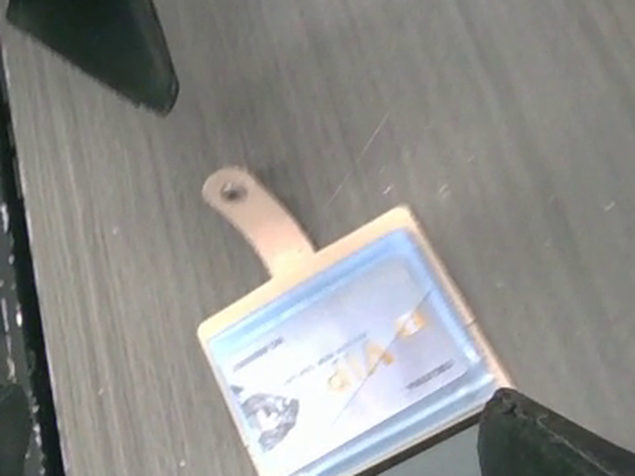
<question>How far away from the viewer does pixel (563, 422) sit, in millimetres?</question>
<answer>The depth is 122 mm.</answer>
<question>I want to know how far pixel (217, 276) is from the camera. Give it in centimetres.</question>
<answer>Roughly 34.4 cm from the viewpoint.</answer>
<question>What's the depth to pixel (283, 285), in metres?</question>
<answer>0.329 m from the camera.</answer>
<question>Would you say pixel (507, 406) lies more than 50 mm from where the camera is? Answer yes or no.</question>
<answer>Yes</answer>
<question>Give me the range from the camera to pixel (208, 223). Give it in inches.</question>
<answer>Roughly 13.9 in from the viewpoint.</answer>
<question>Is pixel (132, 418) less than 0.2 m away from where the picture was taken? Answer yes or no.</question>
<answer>No</answer>
